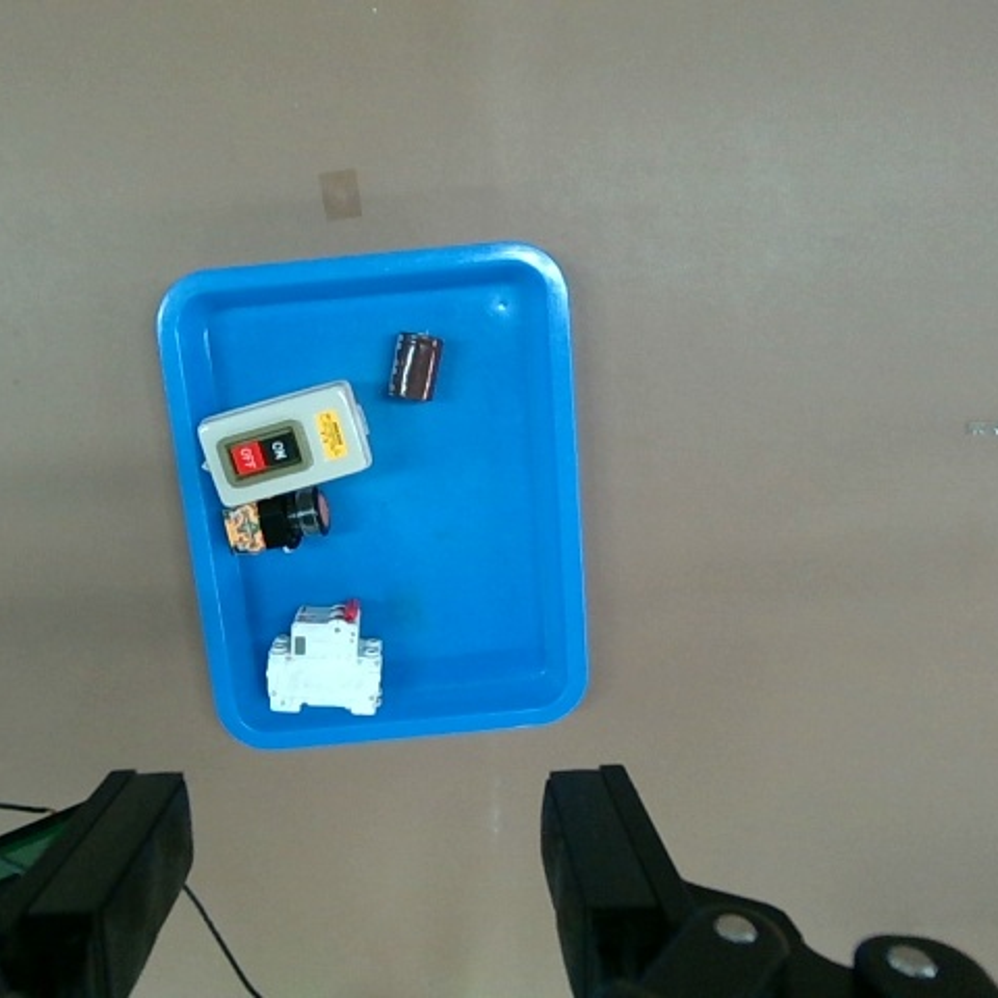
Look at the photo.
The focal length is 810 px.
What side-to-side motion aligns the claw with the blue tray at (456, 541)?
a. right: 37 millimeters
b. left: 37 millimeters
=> a. right: 37 millimeters
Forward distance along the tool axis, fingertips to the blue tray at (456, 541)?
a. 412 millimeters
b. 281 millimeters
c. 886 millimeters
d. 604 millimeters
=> a. 412 millimeters
